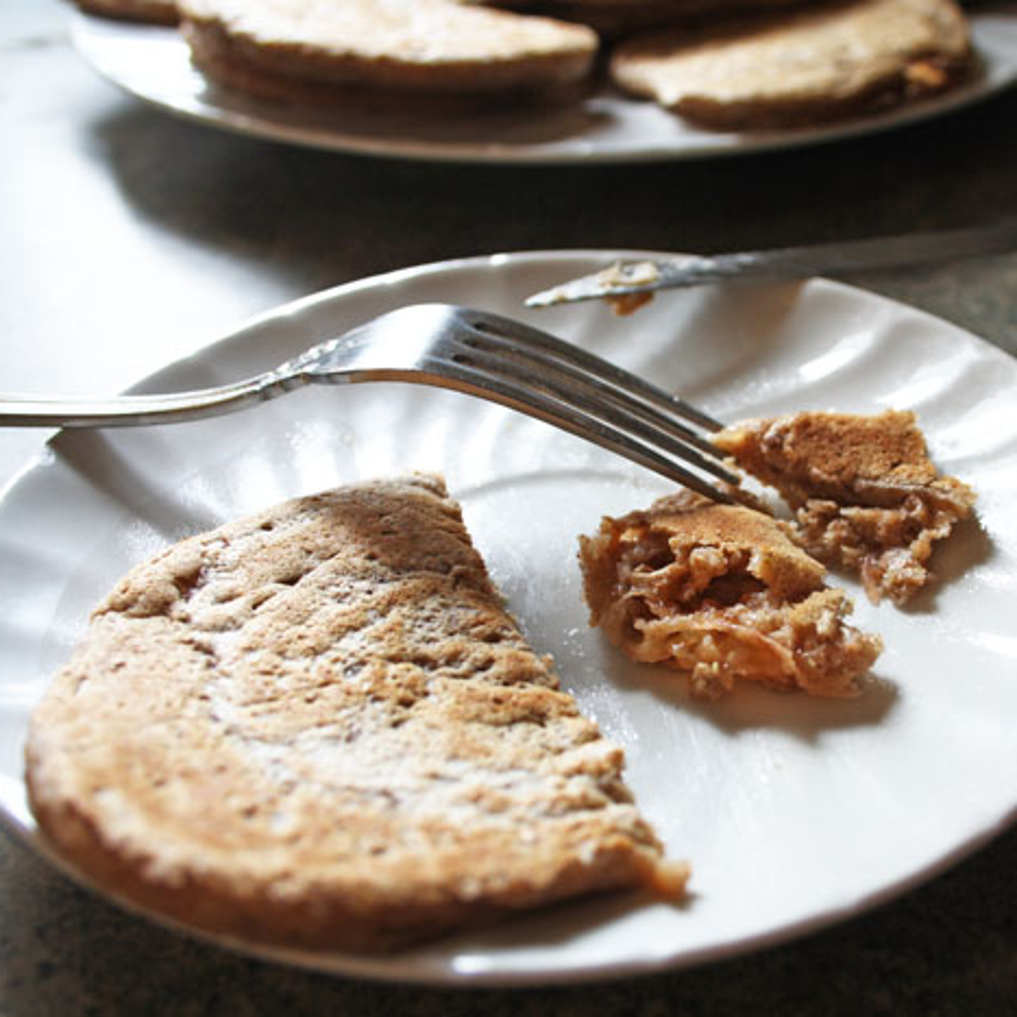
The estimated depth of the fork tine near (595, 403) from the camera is 31.9 cm.
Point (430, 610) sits 28.5 cm from the camera.
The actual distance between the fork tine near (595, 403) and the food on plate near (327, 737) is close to 8.2 cm.
